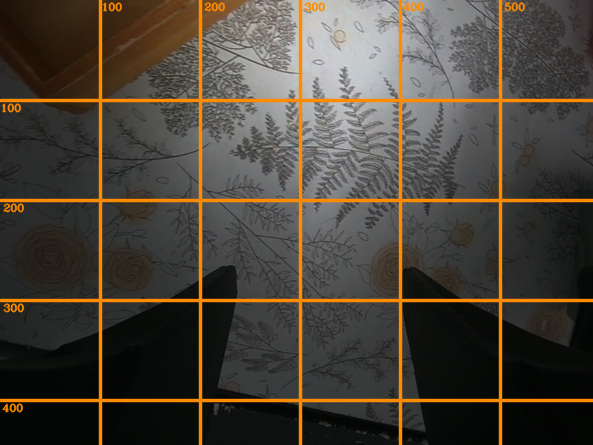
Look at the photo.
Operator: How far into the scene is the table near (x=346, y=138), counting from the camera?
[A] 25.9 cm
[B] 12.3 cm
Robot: [A]
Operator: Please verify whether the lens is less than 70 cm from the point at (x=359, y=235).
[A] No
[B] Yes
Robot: [B]
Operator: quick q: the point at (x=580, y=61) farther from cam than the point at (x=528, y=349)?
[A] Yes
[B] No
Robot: [A]
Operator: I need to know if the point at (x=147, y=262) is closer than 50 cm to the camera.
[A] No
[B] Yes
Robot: [B]
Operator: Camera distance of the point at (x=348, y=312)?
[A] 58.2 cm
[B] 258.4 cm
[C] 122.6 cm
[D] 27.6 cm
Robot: [D]
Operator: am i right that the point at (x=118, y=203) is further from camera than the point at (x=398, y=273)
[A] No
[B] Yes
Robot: [A]
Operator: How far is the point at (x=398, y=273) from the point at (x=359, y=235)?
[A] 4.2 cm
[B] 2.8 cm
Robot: [A]
